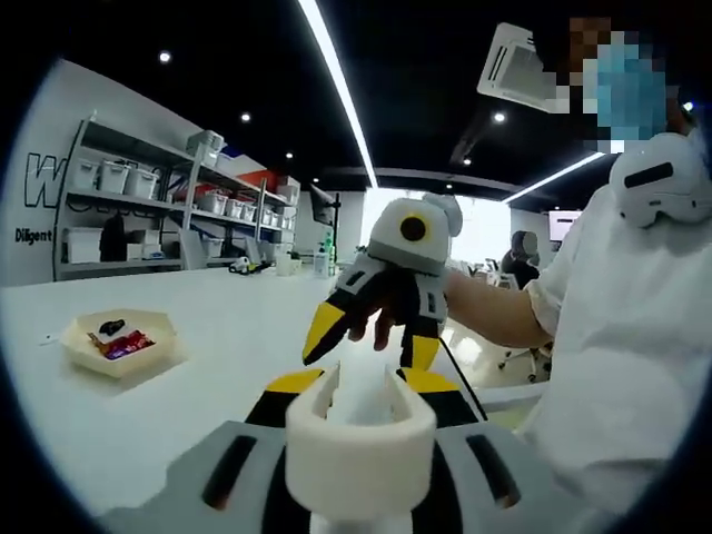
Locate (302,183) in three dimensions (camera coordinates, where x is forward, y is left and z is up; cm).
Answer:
(549.3, 147.1, 208.4)

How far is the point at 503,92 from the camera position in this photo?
141.9 cm

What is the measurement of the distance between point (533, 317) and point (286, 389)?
1.185 feet

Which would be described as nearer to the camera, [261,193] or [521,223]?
[261,193]

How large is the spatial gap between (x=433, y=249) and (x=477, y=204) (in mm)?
6169

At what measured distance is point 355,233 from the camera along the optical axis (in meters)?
5.618

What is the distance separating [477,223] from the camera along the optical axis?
5.347 metres

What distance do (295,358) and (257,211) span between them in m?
3.494

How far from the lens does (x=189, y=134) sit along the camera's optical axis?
213.5 centimetres

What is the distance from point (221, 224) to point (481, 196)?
18.910 feet

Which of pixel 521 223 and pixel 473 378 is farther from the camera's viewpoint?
pixel 521 223

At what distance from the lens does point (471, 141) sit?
319.0 centimetres

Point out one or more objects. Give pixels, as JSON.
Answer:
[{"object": "tray", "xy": [116, 343]}]

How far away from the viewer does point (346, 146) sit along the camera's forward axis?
3922mm

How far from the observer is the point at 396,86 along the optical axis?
2.209 meters

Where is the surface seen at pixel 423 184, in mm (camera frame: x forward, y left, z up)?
(5407, -1537, 2028)

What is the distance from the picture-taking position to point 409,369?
10.5 centimetres

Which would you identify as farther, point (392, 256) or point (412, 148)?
point (412, 148)
